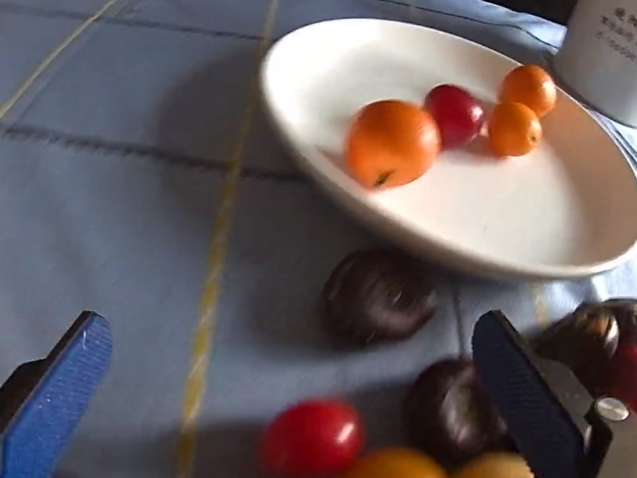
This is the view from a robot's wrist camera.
Which lies at a shorter distance from the camera: the white oval plate near (563, 211) or the red tomato near (315, 439)? Tell me briefly. -> Pretty sure it's the red tomato.
Quick one: depth of the small orange near (391, 139)? Tell me briefly. -> Its depth is about 19.2 centimeters.
What's the minimum gripper opening that fits around the small orange near (391, 139)? Tell me briefly. -> It measures about 4.5 centimeters.
the depth at the white thermos jug near (635, 12)? Tell me briefly. -> I'd estimate 31.5 centimeters.
